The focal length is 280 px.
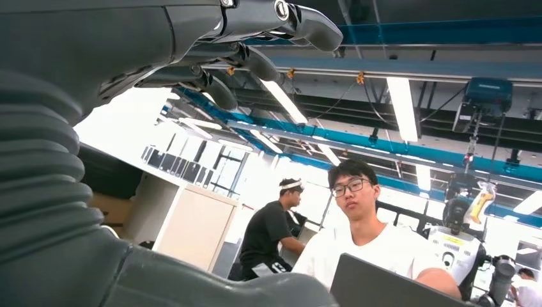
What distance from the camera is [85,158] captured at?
0.70 m
